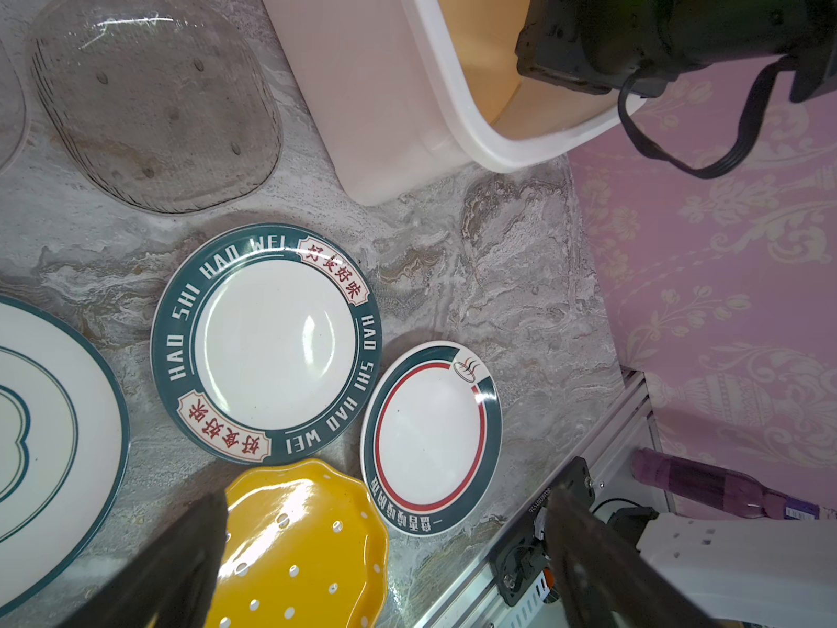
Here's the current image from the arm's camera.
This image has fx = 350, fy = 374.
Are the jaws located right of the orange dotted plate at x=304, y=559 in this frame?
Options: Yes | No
Yes
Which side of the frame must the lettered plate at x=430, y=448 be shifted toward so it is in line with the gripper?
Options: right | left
left
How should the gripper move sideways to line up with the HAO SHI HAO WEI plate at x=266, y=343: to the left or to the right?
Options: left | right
left
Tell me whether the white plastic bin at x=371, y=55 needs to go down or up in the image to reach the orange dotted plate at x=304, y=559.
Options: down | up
down
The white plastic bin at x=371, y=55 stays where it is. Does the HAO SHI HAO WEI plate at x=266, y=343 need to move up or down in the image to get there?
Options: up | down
up
